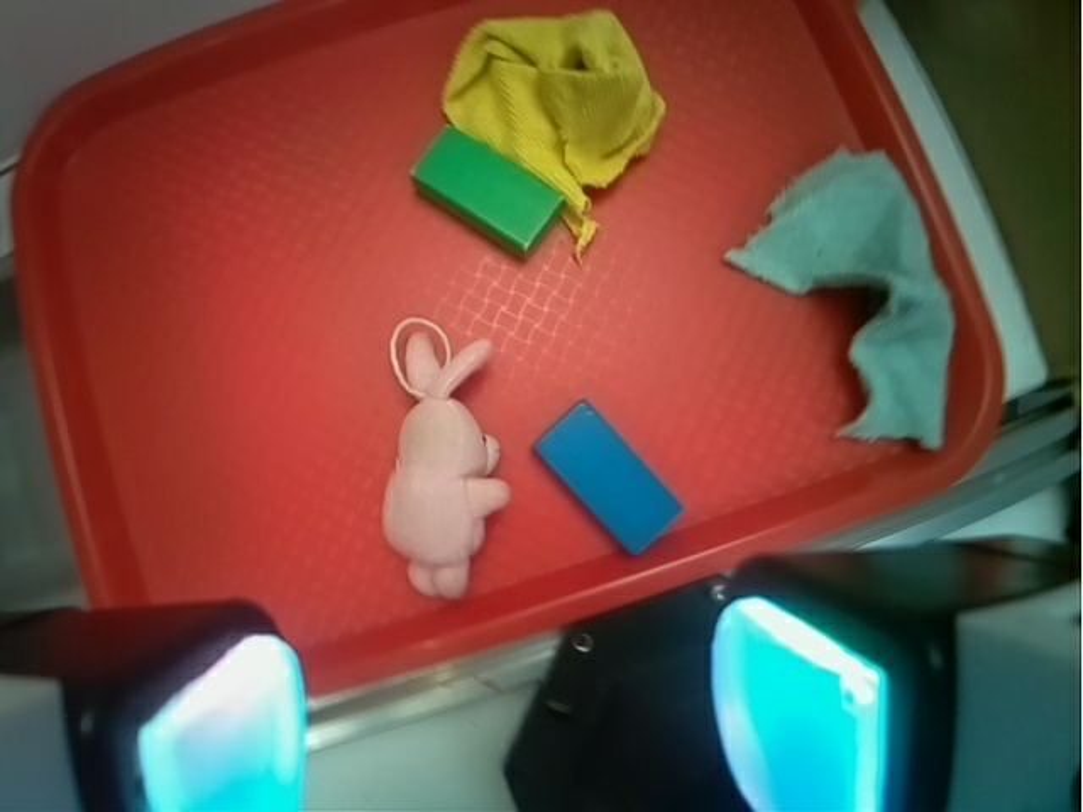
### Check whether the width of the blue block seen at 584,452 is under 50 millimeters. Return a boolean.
True

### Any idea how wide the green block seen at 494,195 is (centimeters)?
2.9

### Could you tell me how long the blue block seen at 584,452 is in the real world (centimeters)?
5.9

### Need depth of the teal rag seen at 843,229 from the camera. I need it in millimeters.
233

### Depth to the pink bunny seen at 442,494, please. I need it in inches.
8.2

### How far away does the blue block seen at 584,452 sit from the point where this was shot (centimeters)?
22.4

